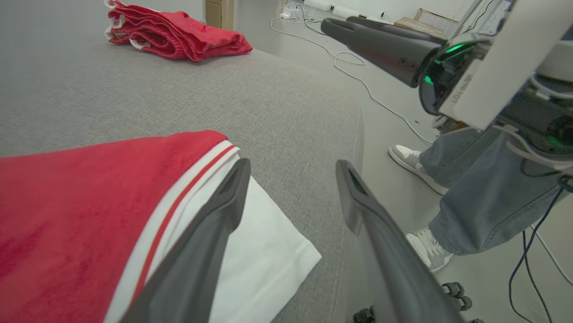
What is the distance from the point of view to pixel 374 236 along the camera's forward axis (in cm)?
6.7

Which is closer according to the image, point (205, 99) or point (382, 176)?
point (205, 99)

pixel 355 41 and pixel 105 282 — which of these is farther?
pixel 355 41

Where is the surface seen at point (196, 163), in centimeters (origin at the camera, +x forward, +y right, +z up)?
(16.7, -6.8, -0.7)

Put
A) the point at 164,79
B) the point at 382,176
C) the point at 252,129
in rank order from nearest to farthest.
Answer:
the point at 252,129
the point at 164,79
the point at 382,176

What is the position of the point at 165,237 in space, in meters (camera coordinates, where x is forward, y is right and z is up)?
(0.123, -0.068, -0.048)

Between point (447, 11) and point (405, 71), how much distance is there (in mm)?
3001

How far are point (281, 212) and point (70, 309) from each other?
0.432 ft

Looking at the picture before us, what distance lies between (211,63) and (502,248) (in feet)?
3.38

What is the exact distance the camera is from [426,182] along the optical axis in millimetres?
809

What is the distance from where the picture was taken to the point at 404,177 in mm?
814

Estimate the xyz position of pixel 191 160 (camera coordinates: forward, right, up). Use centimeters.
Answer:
(16.7, -7.2, -0.5)

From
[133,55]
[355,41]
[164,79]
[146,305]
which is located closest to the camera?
[146,305]

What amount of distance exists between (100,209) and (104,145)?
6.4cm

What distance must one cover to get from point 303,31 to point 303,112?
2.30 m

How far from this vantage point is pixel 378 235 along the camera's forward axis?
6.7 centimetres

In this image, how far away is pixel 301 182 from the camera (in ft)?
0.70

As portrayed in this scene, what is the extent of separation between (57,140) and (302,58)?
168.5 cm

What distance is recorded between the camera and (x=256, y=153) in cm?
21.8

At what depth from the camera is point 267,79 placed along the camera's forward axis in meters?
0.34

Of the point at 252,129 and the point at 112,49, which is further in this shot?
the point at 112,49

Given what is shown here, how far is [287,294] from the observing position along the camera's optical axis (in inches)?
5.71

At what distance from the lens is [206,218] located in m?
0.07
